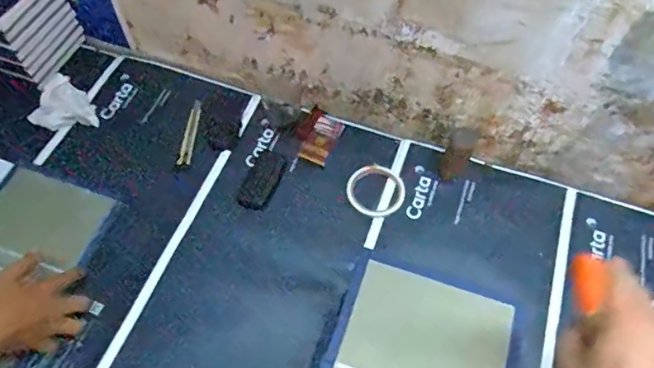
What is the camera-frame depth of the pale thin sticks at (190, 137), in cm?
89.1
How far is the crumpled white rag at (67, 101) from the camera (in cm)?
88.2
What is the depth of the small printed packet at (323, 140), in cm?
87.6
